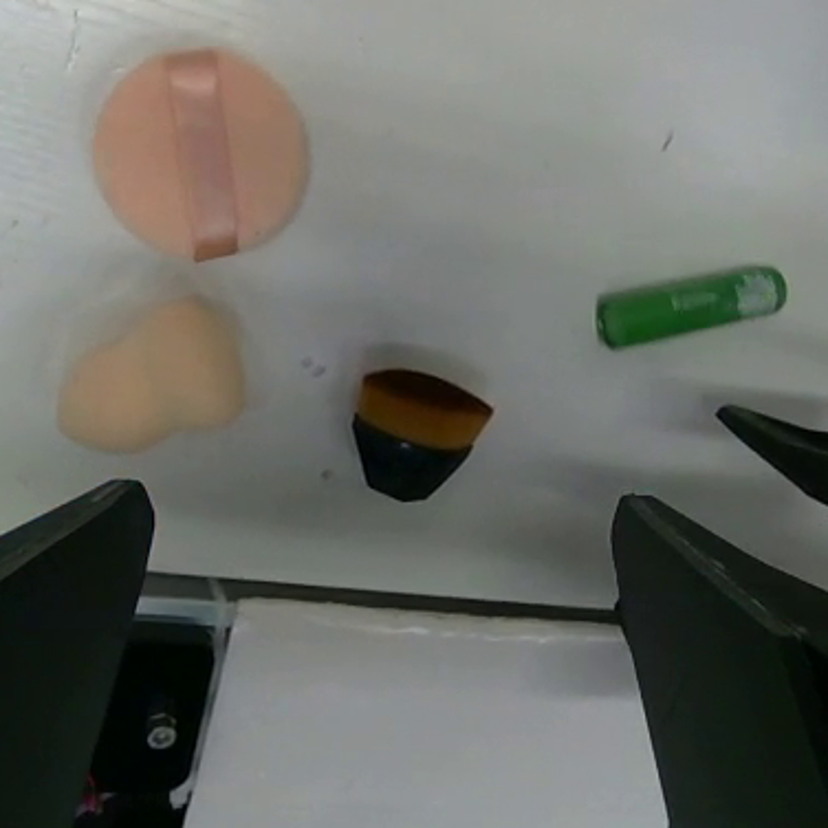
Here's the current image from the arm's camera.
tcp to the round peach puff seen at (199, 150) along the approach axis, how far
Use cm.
Around 12.5 centimetres

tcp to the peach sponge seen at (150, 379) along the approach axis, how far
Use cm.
Around 7.6 centimetres

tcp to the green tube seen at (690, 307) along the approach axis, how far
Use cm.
Around 13.6 centimetres

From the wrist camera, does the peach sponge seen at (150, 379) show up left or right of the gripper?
Left

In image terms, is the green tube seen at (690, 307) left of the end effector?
No

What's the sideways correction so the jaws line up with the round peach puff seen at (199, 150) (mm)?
Left 54 millimetres

